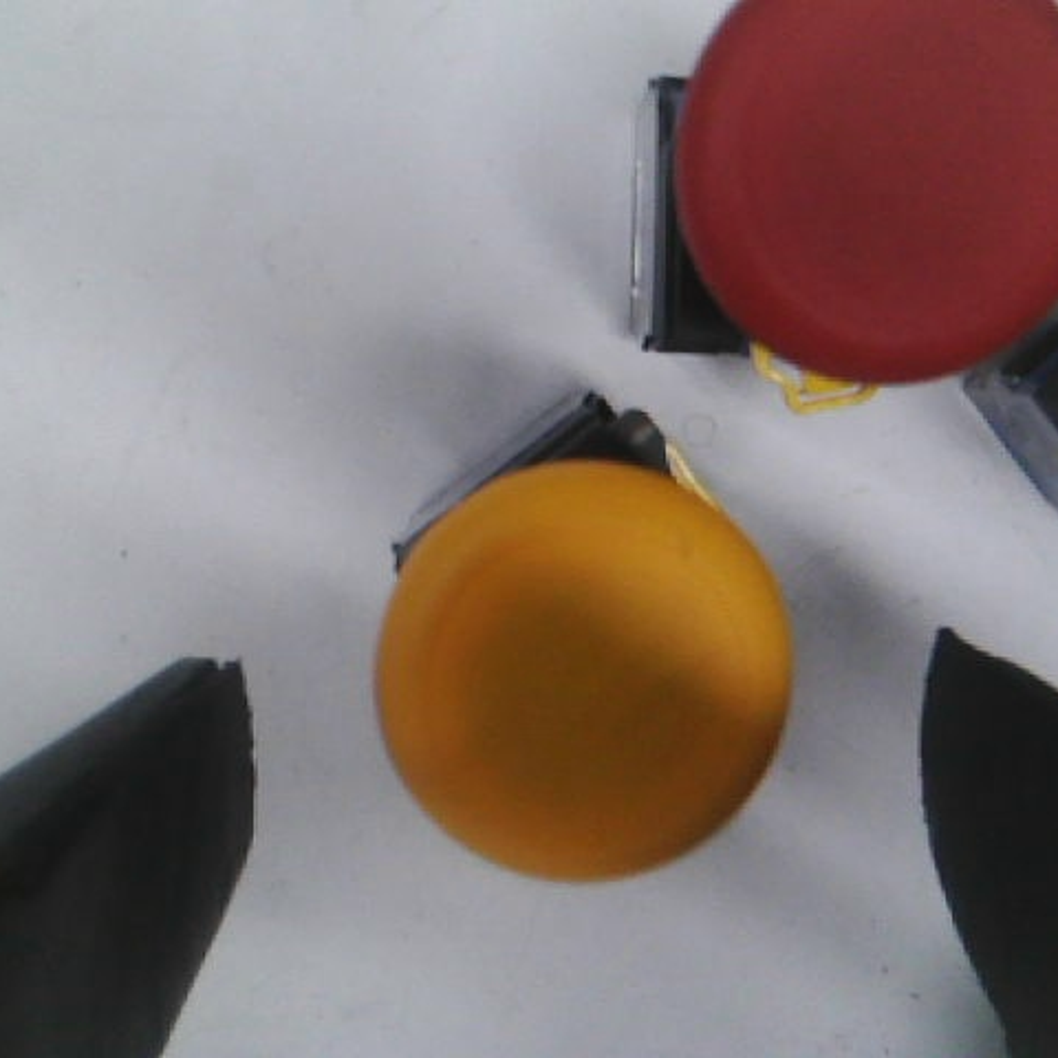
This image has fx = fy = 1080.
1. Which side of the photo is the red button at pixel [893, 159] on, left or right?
right
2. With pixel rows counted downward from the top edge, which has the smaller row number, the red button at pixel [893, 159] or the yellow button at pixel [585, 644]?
the red button
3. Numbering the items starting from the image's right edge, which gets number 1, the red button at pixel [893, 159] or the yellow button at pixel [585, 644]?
the red button
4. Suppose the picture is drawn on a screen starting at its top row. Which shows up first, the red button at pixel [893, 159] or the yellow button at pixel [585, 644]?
the red button
